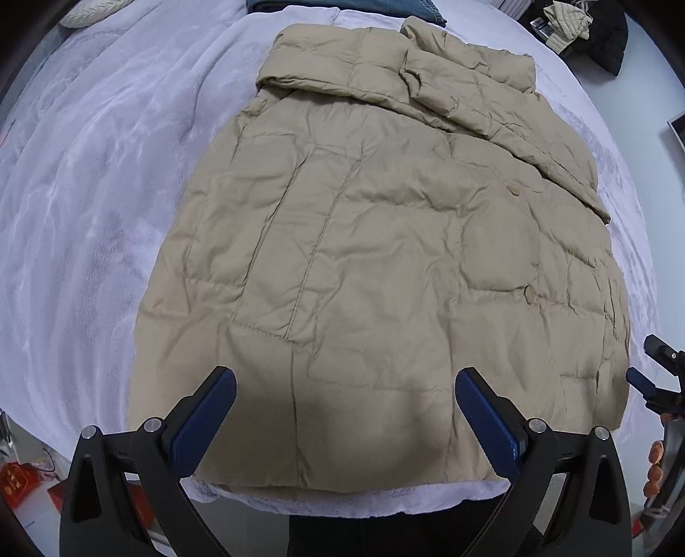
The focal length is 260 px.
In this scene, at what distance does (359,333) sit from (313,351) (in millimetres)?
30

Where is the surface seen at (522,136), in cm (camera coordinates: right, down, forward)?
(21.4, -18.5, 21.7)

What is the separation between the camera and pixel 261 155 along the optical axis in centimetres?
17.7

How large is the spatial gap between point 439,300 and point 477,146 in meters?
0.172

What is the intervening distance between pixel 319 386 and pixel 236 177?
151 mm

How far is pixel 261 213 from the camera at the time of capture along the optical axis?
167mm

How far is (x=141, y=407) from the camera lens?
0.397 ft

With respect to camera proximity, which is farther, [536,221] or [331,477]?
[536,221]

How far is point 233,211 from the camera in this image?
0.162 metres

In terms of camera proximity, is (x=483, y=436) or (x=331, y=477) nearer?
(x=483, y=436)

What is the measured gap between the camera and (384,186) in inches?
7.05

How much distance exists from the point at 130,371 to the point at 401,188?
0.254m

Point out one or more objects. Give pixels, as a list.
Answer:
- lilac blanket (86, 214)

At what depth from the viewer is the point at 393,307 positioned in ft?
0.539

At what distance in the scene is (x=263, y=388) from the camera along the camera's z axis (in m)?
0.140

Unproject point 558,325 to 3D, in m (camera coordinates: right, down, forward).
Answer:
(0.196, 0.030, 0.178)

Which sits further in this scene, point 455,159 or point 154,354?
point 455,159

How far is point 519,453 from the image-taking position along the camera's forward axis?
5.2 centimetres
